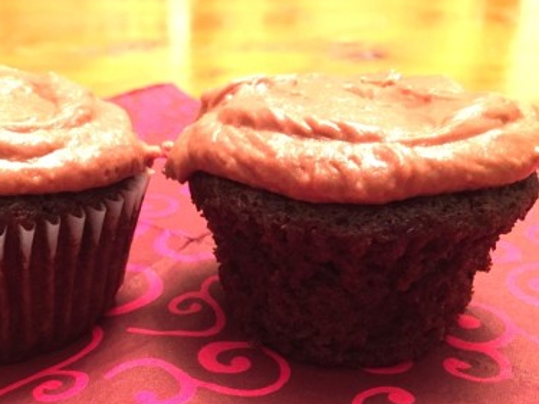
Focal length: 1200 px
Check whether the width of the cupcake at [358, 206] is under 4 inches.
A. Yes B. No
A.
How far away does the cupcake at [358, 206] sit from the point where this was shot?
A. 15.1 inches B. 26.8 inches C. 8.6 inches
C.
